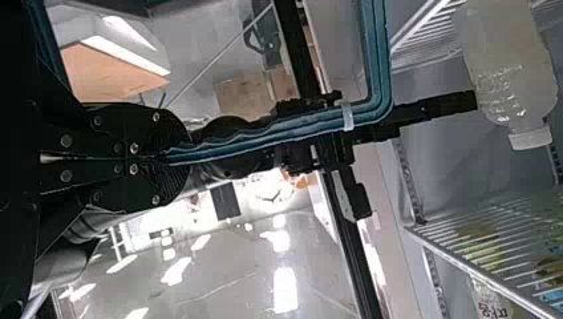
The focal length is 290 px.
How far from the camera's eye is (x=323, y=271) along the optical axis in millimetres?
766

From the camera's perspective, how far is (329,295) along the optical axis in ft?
2.503
